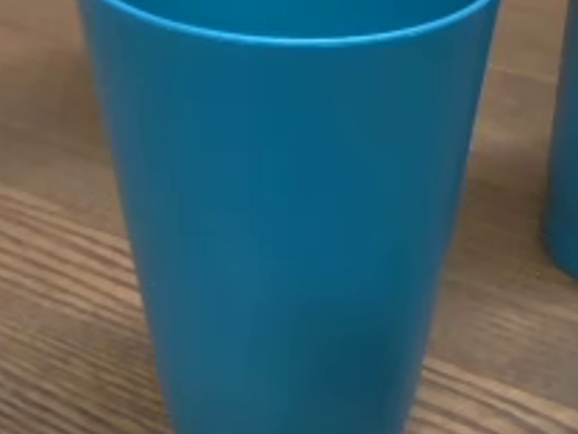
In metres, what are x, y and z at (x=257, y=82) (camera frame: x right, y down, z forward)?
(-0.005, -0.024, 0.163)

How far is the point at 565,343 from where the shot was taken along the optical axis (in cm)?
32.1

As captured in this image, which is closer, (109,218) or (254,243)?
(254,243)

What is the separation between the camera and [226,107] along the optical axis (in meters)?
0.168

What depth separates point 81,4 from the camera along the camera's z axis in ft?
0.578

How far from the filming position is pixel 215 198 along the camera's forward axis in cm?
18.4

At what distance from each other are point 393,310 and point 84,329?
154 millimetres

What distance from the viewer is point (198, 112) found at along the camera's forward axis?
17.1 centimetres

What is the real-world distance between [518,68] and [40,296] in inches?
10.49

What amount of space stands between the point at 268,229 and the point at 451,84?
1.85 inches

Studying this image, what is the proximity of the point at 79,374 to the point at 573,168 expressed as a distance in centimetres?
18.6

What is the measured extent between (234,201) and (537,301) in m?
0.190

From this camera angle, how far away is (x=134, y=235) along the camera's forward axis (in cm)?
21.4

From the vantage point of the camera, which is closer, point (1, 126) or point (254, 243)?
point (254, 243)

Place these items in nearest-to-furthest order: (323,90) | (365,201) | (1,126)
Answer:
(323,90) → (365,201) → (1,126)

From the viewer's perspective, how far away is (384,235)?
193mm

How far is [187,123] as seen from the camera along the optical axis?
0.174 metres

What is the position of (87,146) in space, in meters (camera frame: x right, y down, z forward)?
(-0.086, -0.032, 0.421)

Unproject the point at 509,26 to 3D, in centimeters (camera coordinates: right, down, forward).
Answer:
(12.9, -11.1, 51.1)

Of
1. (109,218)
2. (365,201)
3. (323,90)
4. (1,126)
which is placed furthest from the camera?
(1,126)

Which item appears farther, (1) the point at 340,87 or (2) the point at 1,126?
(2) the point at 1,126

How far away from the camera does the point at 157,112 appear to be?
176mm

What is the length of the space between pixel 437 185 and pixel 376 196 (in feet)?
0.061
